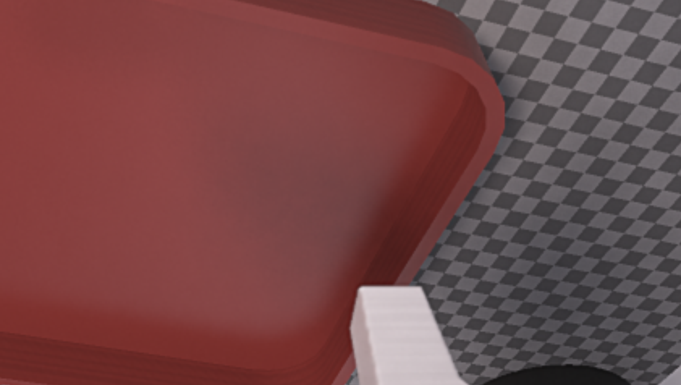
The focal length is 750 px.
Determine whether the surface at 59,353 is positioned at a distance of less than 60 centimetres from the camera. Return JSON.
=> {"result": true}
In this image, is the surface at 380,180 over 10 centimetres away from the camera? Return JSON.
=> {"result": true}
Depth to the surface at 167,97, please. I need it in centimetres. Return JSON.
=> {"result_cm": 23.5}
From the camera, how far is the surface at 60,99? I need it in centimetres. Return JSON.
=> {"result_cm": 23.1}
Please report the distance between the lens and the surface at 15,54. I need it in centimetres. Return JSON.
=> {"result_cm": 21.7}
